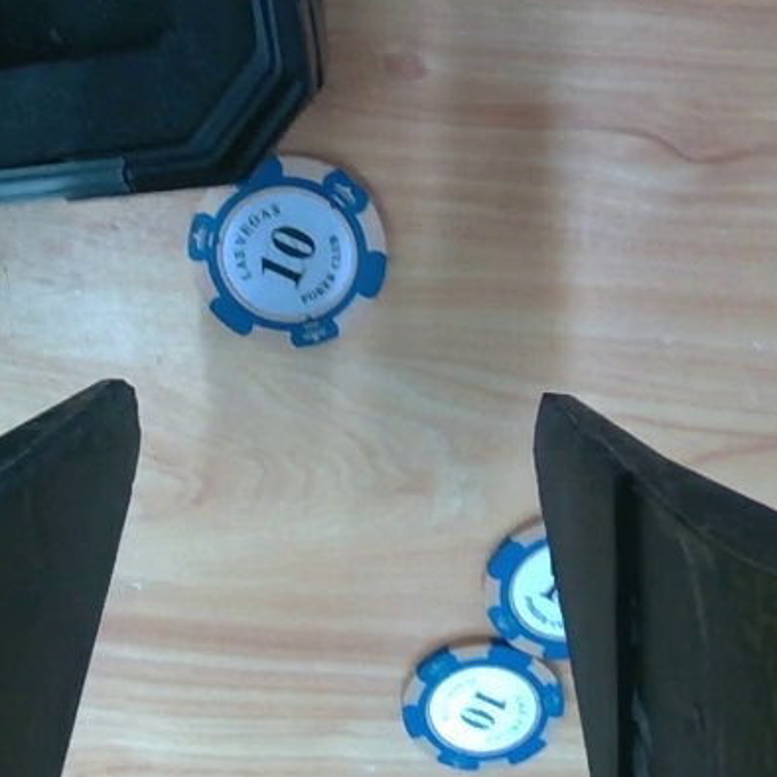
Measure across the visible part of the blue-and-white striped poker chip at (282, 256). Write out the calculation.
Actual size ≈ 3.9 cm
Edges: (202, 287), (380, 219)
Apparent size = √((380 - 202)² + (287 - 219)²) = 191 px
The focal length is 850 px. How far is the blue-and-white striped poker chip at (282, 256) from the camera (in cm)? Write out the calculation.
Distance from the camera = focal length × actual size / apparent size = 850 × 3.9 / 191 = 17.4 cm
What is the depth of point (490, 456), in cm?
18.8
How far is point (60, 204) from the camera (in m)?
0.17
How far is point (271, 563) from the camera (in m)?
0.20
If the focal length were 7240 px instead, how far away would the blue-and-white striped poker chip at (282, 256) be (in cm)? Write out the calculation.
Distance from the camera = focal length × actual size / apparent size = 7240 × 3.9 / 191 = 147.8 cm
